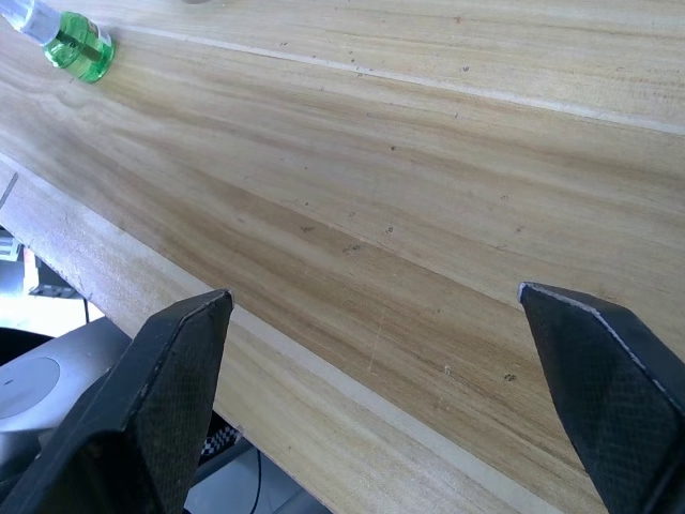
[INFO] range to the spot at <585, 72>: 7 inches
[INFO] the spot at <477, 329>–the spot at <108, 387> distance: 6 inches
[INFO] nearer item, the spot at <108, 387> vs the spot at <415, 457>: the spot at <108, 387>
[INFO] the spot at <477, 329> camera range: 7 inches
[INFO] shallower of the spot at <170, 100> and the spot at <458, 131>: the spot at <458, 131>
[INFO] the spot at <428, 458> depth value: 7 inches
